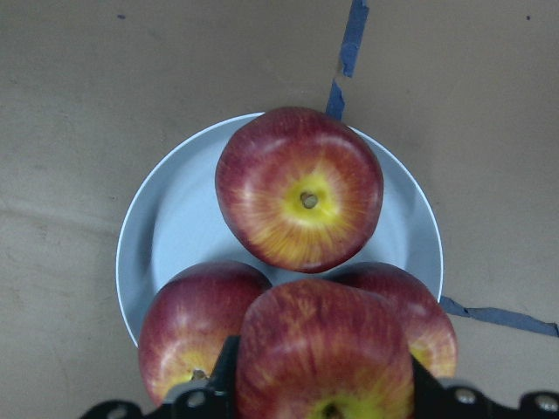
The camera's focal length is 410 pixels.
Need depth of the spot at pixel 302,16 from the camera.
8.8 inches
5 inches — is the spot at pixel 17,300 closer than that to the camera?
no
Distance of the spot at pixel 17,300 relative to the spot at pixel 152,115?
5.5 inches
If you stretched a string from the spot at pixel 342,346 straight to the spot at pixel 302,16, how long would it be?
7.2 inches
